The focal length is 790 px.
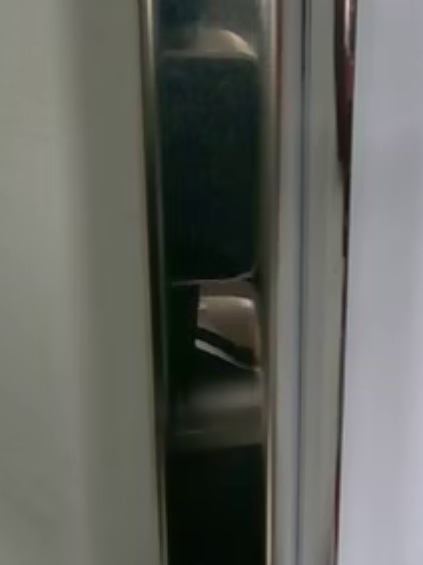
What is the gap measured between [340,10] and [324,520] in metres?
0.07

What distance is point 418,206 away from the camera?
0.329 ft

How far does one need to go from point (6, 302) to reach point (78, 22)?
35mm

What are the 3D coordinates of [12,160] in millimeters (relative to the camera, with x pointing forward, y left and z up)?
(97, 24, 15)

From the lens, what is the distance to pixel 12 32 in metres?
0.09

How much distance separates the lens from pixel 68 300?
0.330ft

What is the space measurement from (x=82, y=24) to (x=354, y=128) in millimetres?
35

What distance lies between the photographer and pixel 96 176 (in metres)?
0.10

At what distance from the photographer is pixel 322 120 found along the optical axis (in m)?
0.10

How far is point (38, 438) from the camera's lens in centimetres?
10.4

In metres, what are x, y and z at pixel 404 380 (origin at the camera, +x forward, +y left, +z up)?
(0.105, -0.026, -0.013)

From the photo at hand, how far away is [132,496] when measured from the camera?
106 millimetres

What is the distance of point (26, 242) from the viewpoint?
0.324 feet

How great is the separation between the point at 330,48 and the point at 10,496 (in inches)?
2.79

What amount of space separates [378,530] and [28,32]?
0.08 metres

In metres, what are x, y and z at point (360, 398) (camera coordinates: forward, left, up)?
(0.105, -0.020, -0.016)

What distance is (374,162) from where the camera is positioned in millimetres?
99
